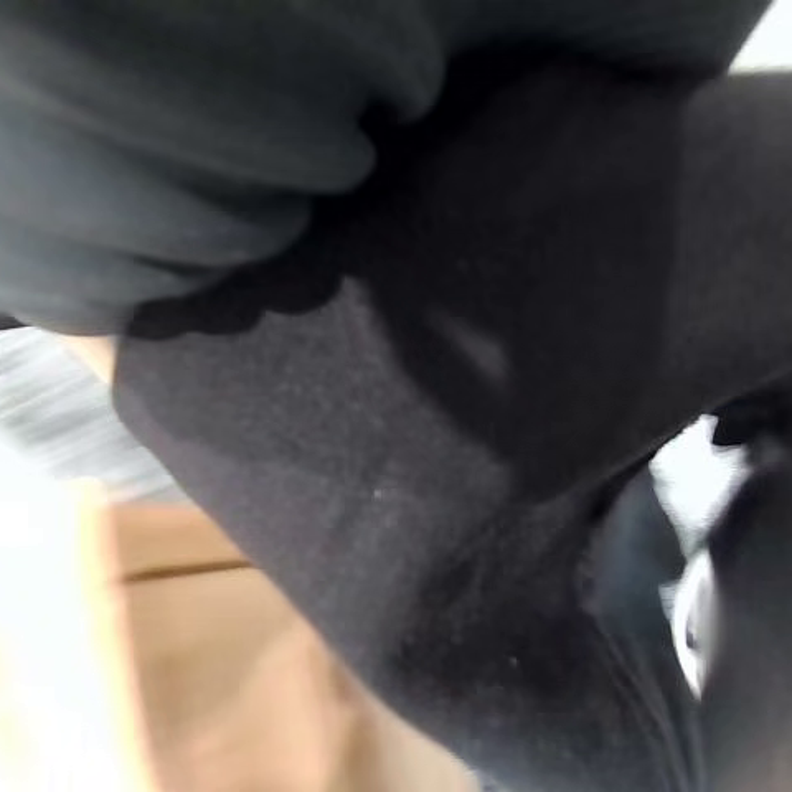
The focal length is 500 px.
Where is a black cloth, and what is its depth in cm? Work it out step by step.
Position in the image: (591, 256)
Endpoints: (353, 667), (693, 82)
Size in pixels = √((693 − 353)² + (667 − 82)²) = 677 px
Actual size ≈ 9.9 cm
Distance = focal length × actual size / size in pixels = 500 × 9.9 / 677 = 7.3 cm
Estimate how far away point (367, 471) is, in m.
0.070
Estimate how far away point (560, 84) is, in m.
0.067
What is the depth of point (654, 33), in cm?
6.8
